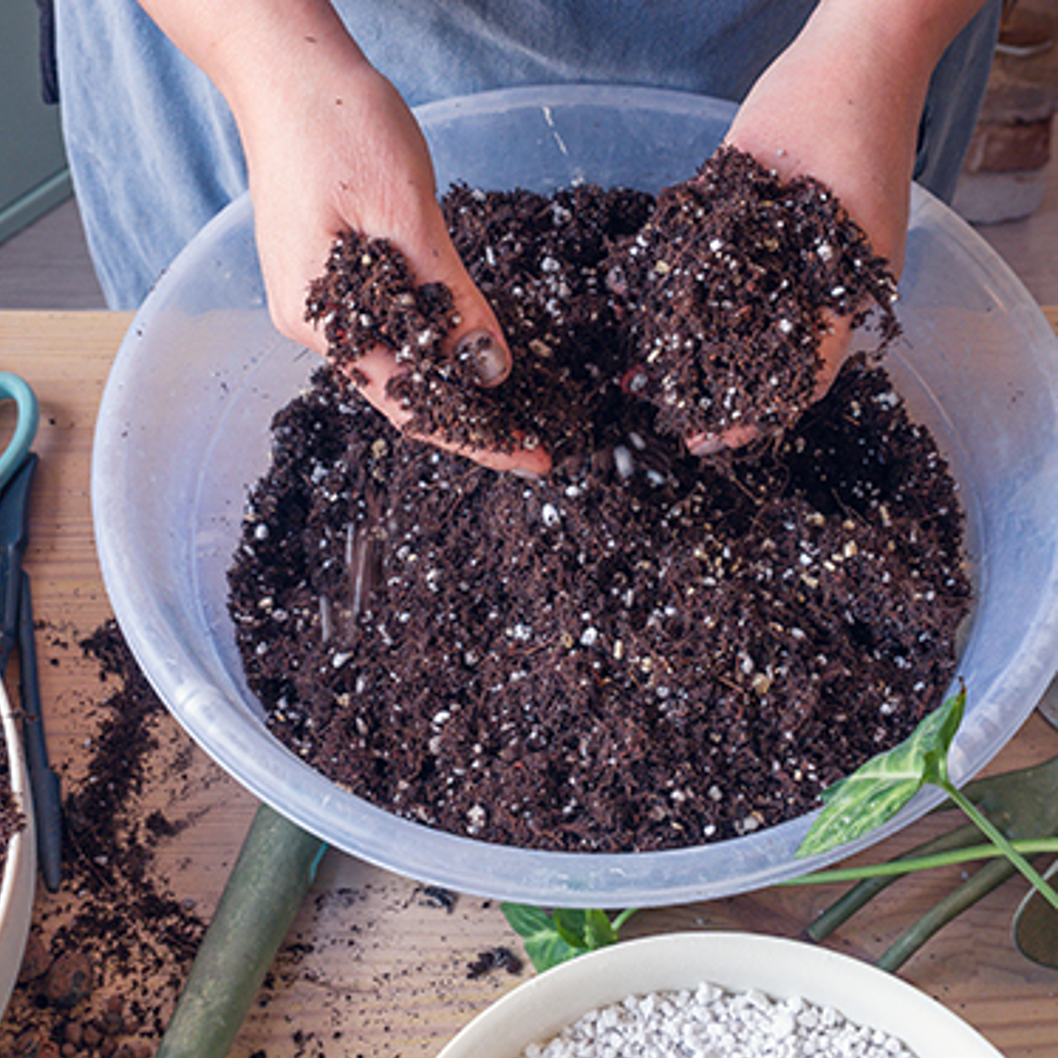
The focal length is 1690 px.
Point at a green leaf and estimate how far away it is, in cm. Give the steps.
Position in the image: (886, 782)
Endpoints: (799, 855), (963, 714)
Span in the image = √((963 - 799)² + (855 - 714)²) = 216 px
Actual span ≈ 7.3 cm
Distance = focal length · actual span / span in the image = 1690 · 7.3 / 216 = 57.1 cm
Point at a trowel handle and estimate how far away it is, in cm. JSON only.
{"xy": [227, 974], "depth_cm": 63.0}
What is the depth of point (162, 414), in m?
0.688
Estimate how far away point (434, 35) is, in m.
0.710
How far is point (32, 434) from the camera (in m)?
0.767
